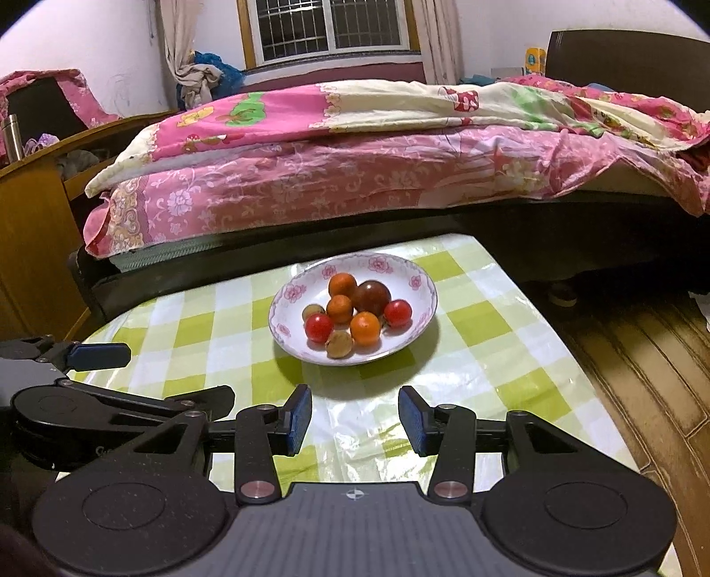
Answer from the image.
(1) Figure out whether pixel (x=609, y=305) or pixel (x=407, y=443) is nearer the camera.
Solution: pixel (x=407, y=443)
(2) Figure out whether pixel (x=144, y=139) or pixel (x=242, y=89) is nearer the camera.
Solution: pixel (x=144, y=139)
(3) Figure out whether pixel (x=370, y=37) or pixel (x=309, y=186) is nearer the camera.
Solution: pixel (x=309, y=186)
